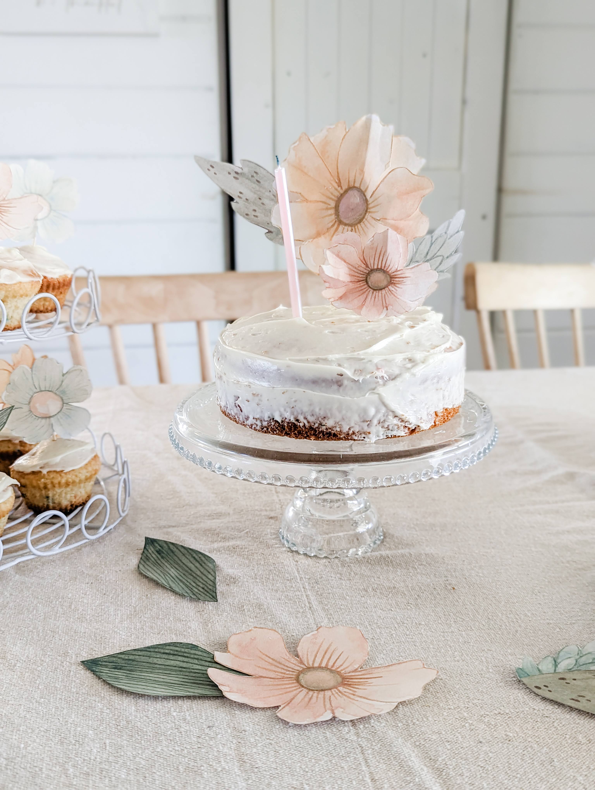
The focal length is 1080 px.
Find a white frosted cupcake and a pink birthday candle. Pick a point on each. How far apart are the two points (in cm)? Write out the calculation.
White frosted cupcake: pixel (57, 475), depth ≈ 87.3 cm
Pink birthday candle: pixel (288, 240), depth ≈ 82.3 cm
Difference in the image plane ≈ 26.1 cm
Depth difference = 87.3 − 82.3 = 5.0 cm
Total distance = √(difference in the image plane² + depth difference²) = √(26.1² + 5.0²) = 26.6 cm
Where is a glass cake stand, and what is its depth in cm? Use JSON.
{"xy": [328, 468], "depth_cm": 76.1}
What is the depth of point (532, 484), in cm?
97.1
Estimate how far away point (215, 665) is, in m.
0.70
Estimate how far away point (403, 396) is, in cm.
79.8
